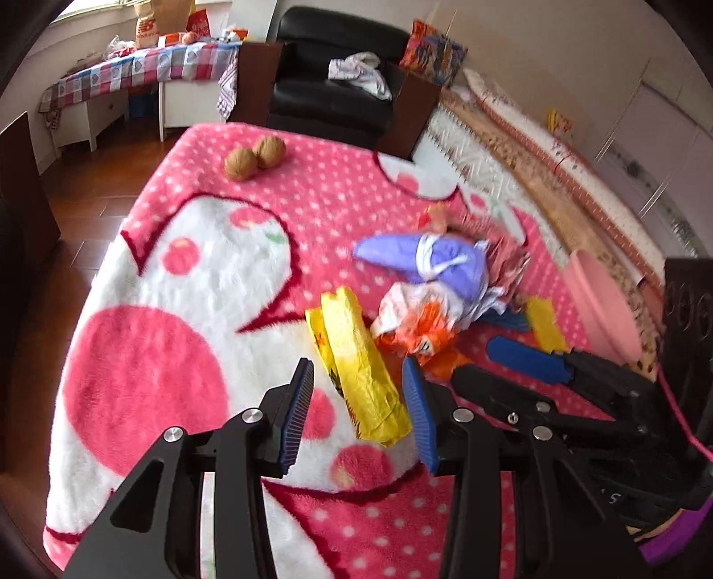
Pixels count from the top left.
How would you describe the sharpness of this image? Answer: Slightly soft and blurry
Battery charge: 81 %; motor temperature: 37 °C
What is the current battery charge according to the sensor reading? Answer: The battery charge is 81 %.
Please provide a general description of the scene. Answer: The view shows an indoor room in which a pair of black gripper jaws reaches over a surface covered with a pink and white patterned cloth. Several crumpled wrappers or bags and two round brown objects resembling walnuts rest on the cloth. In the background are a black armchair, a table with a checked cloth, and a dark reddish-brown floor.
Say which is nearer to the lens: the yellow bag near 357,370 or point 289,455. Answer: point 289,455
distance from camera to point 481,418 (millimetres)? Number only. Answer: 76
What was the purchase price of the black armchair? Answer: The price of the armchair cannot be determined from the photo.
